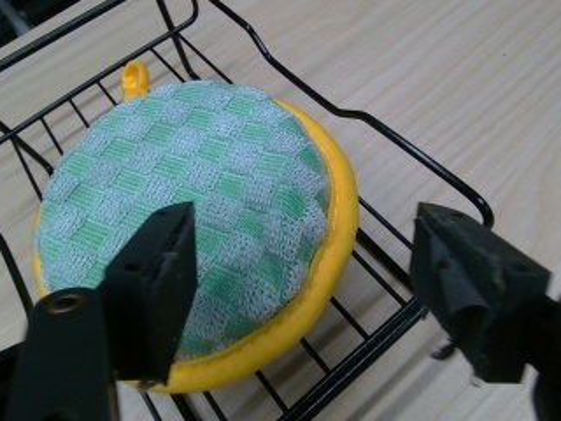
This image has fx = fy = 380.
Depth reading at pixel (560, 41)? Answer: Its depth is about 22 cm.
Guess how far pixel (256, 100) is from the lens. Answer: Looks like 14 cm.
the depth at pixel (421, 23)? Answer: Roughly 24 cm.
